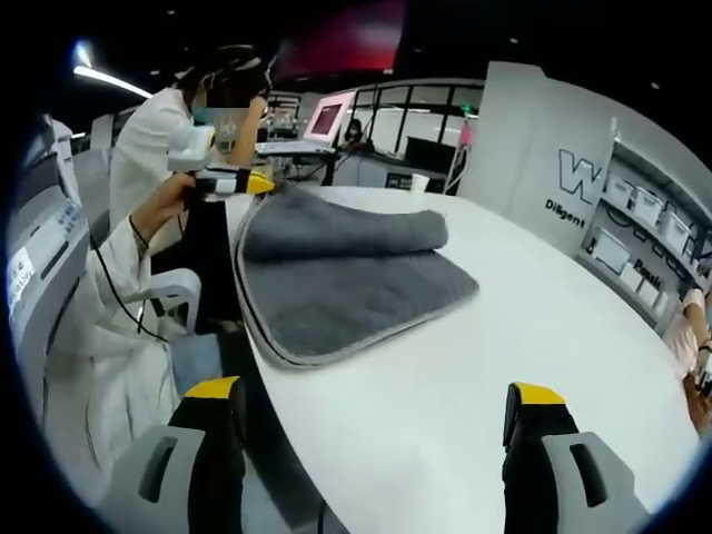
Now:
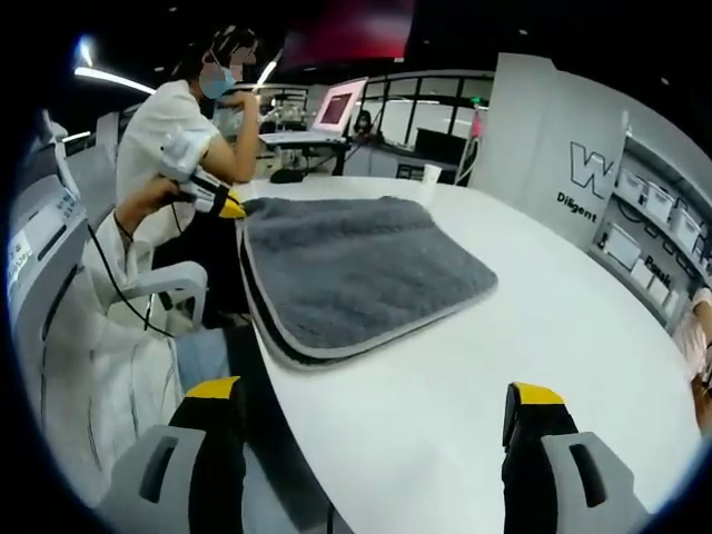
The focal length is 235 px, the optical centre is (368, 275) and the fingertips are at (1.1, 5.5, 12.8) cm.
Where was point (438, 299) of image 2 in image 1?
[420, 305]
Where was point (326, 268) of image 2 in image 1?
[314, 276]
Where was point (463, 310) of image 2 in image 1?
[445, 315]
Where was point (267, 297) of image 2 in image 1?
[258, 303]
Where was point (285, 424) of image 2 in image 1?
[277, 424]
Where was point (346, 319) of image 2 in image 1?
[332, 324]
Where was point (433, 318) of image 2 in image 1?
[414, 323]
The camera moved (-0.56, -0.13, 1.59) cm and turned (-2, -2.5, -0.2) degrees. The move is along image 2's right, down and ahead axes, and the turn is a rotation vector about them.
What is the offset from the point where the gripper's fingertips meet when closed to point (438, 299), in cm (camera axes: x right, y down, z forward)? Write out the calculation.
Same point in image 1: (420, 305)
Lens distortion: small
With the camera's turn undone = (420, 305) rotated by (2, 2.5, 0.2) degrees = (431, 297)
Disparity in x = 431 − 438 = -7 px, too small to triangulate
Depth by eye ≈ 26.5 cm
Right of the camera ≈ 8.3 cm
Down from the camera ≈ 2.8 cm
From the fingertips = (right, down, depth) − fingertips = (8.3, 2.8, 26.5) − (1.1, 5.5, 12.8) = (7.2, -2.7, 13.7) cm
Between the fingers? no
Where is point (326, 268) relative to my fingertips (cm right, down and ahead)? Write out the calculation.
Same point in image 1: (314, 276)
Lens distortion: small
With the camera's turn undone = (314, 276) rotated by (2, 2.5, 0.2) degrees = (325, 268)
Disparity in x = 325 − 326 = -1 px, too small to triangulate
Depth by eye ≈ 28.1 cm
Right of the camera = (x − centre x) × depth / focal length = (326 − 368) × 28.1 / 235 = -5.0 cm
Down from the camera = (y − centre y) × depth / focal length = (268 − 275) × 28.1 / 235 = -0.8 cm
From the fingertips = (right, down, depth) − fingertips = (-5.0, -0.8, 28.1) − (1.1, 5.5, 12.8) = (-6.1, -6.3, 15.3) cm
Between the fingers? no
